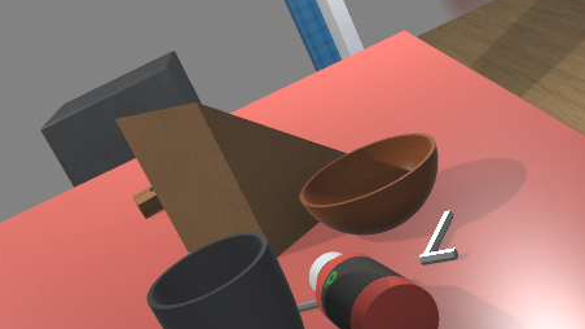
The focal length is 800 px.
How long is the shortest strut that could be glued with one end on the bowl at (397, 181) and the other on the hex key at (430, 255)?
0.019 metres
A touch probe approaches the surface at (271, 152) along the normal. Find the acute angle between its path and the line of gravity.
90°
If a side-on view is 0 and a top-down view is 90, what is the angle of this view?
16°
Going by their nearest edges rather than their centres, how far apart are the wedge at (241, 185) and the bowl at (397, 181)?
0.017 metres
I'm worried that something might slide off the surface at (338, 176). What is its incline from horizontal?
72°
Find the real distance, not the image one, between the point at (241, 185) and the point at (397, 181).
0.127 metres
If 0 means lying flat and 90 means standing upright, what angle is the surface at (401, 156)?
67°
